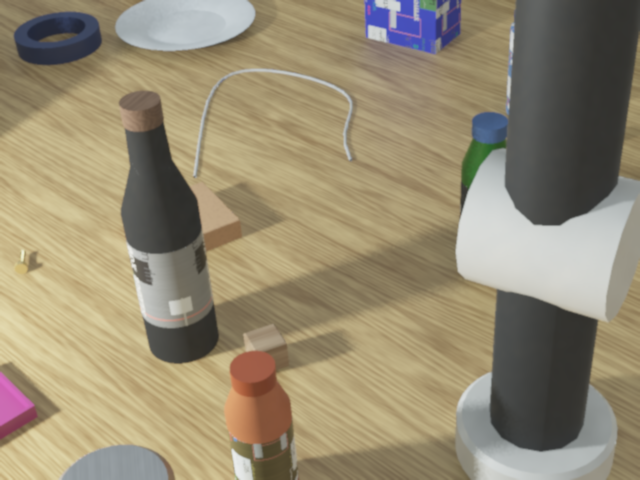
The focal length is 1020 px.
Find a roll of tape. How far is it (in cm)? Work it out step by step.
Location: (58, 48)
Endpoints: (16, 46), (99, 30)
Span in pixels = sqrt((99 - 16)^2 + (46 - 30)^2) = 85 px
Actual span: about 10.6 cm
Depth = focal length * actual span / span in pixels = 1020 * 10.6 / 85 = 127.2 cm
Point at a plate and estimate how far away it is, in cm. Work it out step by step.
Location: (183, 23)
Endpoints: (116, 25), (249, 25)
Span in pixels = 249 - 116 = 133 px
Actual span: about 18.0 cm
Depth = focal length * actual span / span in pixels = 1020 * 18.0 / 133 = 138.0 cm
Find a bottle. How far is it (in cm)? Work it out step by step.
Location: (259, 421)
Endpoints: (226, 420), (291, 413)
Span in pixels = sqrt((291 - 226)^2 + (420 - 413)^2) = 65 px
Actual span: about 4.3 cm
Depth = focal length * actual span / span in pixels = 1020 * 4.3 / 65 = 67.5 cm
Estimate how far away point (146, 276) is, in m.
0.792
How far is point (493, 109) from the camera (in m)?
1.148
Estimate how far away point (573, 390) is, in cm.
67.2
